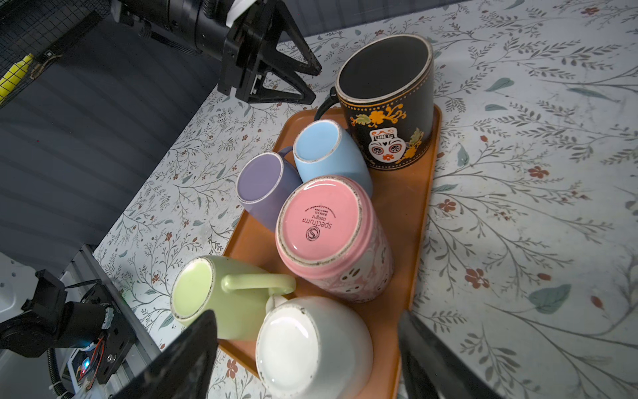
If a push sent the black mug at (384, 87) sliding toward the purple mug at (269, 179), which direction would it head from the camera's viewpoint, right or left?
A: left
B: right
A
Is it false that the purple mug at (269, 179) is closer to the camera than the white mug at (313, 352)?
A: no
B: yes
B
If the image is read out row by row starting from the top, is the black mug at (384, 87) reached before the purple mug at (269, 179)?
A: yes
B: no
A
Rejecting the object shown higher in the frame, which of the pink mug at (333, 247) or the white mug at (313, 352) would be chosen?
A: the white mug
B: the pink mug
A
